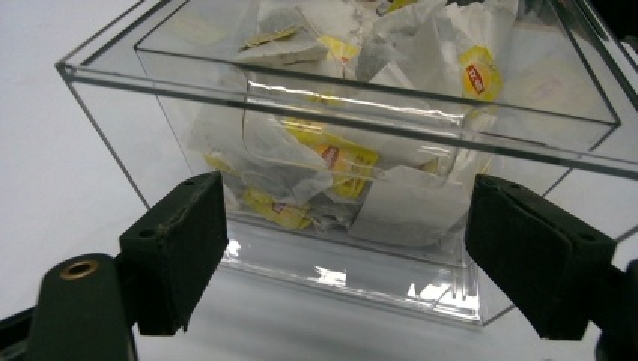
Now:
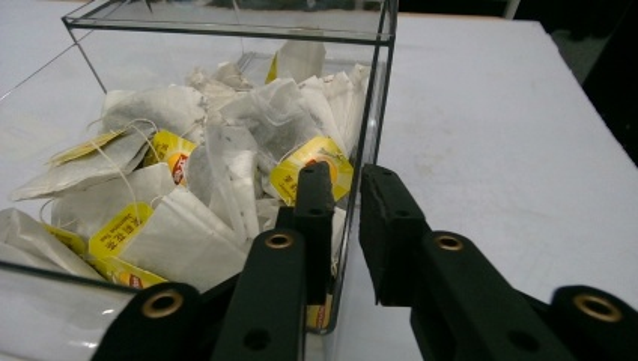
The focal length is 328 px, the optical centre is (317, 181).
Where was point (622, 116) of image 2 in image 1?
out of view
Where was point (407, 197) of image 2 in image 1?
on the gripper
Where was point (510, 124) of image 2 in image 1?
[632, 192]
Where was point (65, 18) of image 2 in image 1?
[63, 66]
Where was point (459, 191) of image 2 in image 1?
hidden
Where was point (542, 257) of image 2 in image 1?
out of view
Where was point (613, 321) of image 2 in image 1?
on the gripper
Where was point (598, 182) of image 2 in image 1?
out of view
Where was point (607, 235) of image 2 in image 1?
out of view
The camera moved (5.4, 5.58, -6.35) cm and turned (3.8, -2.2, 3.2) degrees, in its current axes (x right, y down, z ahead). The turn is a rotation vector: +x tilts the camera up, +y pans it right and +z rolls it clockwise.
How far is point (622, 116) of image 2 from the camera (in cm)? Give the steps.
Match in image 1: out of view, so can't triangulate
Depth by eye ≈ 108.4 cm
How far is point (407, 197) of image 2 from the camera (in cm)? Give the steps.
Match in image 1: it moves with the camera, so can't triangulate
Depth by eye ≈ 8.5 cm
